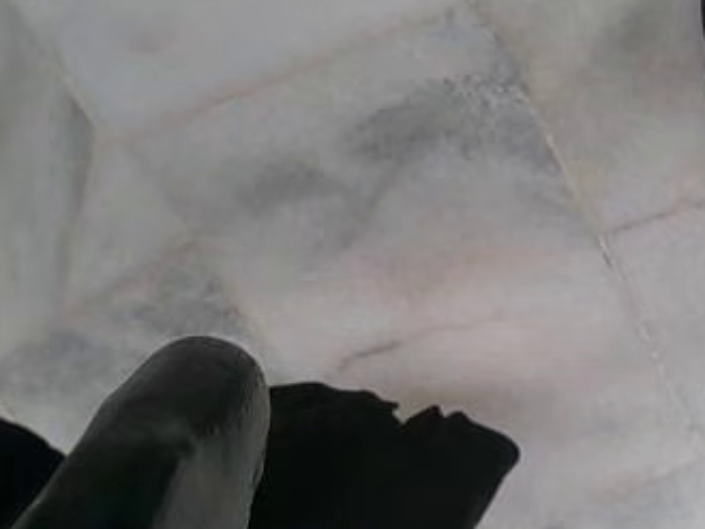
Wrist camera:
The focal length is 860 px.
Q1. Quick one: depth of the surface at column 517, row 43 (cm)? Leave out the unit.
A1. 55.3

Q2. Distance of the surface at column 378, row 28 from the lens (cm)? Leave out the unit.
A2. 57.4

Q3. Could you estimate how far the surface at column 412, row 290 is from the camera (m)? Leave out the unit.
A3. 0.619

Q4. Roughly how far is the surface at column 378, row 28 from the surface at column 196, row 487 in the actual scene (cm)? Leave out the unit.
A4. 52.6

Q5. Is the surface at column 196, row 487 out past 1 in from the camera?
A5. yes

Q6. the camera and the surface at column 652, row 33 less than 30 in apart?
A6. yes

